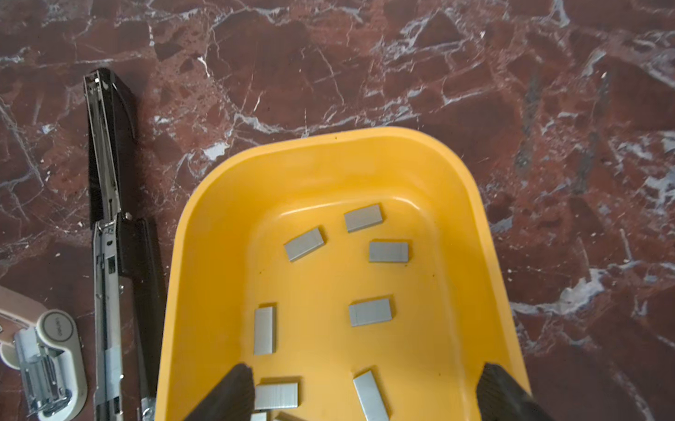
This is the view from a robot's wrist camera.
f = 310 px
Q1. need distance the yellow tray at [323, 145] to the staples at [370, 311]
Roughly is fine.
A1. 0.10 metres

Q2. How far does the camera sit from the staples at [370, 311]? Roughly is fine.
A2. 0.21 metres

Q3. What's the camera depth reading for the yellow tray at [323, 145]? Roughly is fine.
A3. 0.19 metres

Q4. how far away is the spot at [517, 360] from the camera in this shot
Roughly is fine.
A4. 0.13 metres

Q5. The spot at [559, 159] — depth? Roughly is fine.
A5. 0.22 metres

